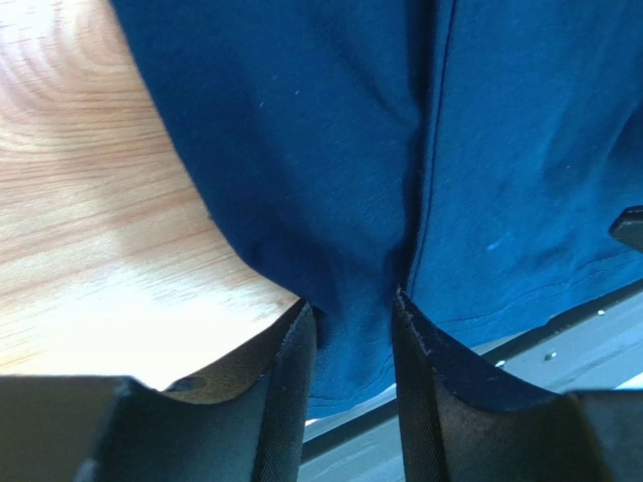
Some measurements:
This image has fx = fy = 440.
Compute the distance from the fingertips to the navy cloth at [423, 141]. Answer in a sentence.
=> Right now, the navy cloth is 5.8cm from the gripper tips.
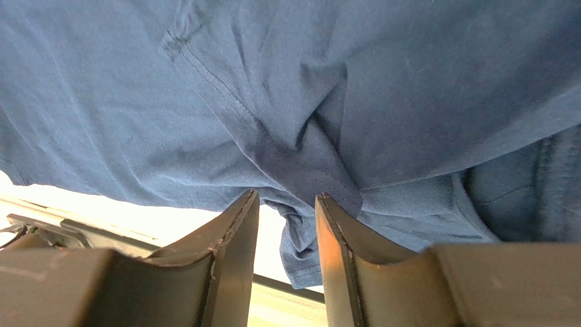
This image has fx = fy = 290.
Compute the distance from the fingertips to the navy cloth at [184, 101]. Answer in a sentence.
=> Right now, the navy cloth is 11.8cm from the gripper tips.
